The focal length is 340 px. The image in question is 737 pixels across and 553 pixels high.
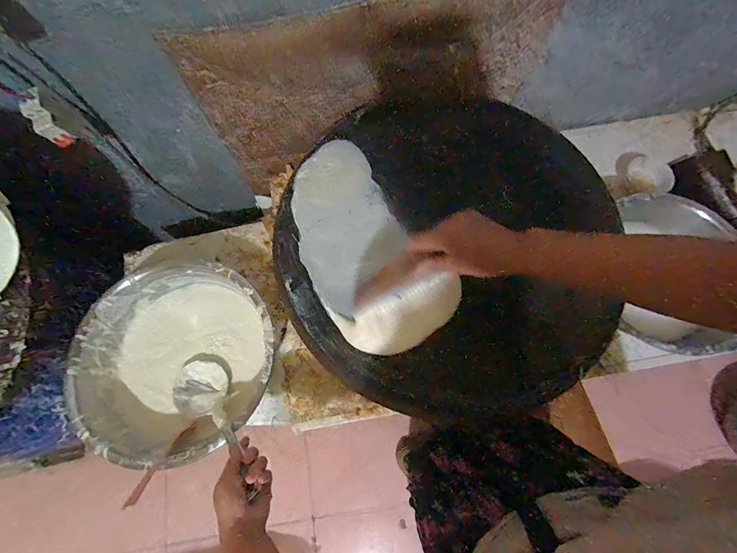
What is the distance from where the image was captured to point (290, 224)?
1.793ft

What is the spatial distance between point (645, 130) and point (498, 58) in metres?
0.47

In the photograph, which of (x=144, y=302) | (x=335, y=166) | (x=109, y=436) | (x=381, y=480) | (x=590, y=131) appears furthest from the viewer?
(x=381, y=480)

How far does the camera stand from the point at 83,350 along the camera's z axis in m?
0.68

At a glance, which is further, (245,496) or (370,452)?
(370,452)

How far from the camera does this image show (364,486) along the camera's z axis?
1.24 meters

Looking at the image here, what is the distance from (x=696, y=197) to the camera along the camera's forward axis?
0.85 m

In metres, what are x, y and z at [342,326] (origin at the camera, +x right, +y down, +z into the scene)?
(-0.038, 0.071, 0.488)

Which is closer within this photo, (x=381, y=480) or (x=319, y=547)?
(x=319, y=547)

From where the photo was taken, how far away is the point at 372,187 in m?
0.55

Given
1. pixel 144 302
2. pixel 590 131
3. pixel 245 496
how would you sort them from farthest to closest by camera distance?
pixel 590 131 > pixel 144 302 > pixel 245 496

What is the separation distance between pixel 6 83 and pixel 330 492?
4.331ft

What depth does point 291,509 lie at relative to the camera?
1.15 metres

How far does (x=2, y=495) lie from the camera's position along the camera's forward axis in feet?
3.78

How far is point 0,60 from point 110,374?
56.2cm

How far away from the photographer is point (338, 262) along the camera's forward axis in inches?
20.74

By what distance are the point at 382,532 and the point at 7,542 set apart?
1270 mm

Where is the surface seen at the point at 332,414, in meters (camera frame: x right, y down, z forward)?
(-0.077, 0.295, 0.733)

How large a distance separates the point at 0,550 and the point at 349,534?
1169 millimetres

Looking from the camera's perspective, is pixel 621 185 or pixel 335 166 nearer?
pixel 335 166

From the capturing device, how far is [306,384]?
0.76 meters

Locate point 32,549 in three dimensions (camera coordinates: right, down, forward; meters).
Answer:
(-1.188, 0.965, 1.213)

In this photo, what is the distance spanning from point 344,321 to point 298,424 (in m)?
0.36
